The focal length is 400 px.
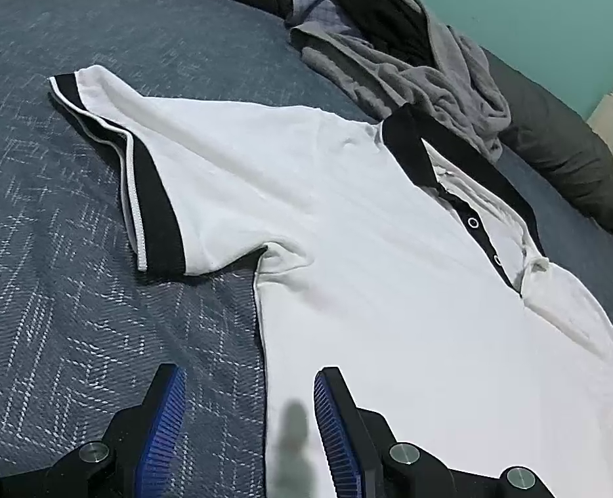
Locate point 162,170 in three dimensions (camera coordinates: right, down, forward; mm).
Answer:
(-73, -41, 195)

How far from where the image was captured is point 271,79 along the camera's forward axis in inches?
15.83

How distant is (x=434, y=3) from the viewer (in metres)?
1.009

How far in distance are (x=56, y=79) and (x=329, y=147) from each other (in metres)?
0.207

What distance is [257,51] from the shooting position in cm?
45.6

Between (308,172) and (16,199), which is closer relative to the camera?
(16,199)

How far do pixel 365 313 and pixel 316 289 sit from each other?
0.102 feet

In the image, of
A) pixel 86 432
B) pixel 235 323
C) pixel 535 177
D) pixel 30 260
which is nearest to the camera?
pixel 86 432

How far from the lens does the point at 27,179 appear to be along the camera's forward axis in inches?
6.13

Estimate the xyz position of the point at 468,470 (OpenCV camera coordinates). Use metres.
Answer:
(0.087, 0.110, 0.173)

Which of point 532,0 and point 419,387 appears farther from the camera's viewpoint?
point 532,0

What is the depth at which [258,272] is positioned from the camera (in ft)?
0.614

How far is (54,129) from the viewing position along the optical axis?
18.8cm

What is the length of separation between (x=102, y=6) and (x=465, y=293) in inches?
18.86

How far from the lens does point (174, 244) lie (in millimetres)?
165

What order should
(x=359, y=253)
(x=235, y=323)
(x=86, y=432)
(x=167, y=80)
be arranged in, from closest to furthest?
(x=86, y=432) → (x=235, y=323) → (x=359, y=253) → (x=167, y=80)

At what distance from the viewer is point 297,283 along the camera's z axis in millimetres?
192

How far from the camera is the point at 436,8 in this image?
1.022 m

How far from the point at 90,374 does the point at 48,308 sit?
30mm

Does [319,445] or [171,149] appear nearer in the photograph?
[319,445]

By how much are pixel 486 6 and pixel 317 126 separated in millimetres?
1111

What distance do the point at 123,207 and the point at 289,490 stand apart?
14.3 centimetres

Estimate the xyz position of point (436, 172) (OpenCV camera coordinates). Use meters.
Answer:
(0.141, -0.082, 0.414)
